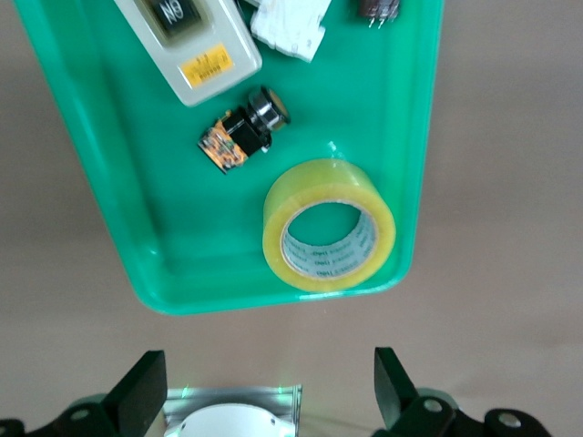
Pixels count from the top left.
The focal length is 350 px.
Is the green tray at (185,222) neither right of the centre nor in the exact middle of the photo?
yes
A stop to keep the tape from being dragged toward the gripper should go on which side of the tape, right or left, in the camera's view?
left
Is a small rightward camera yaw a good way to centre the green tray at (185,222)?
no
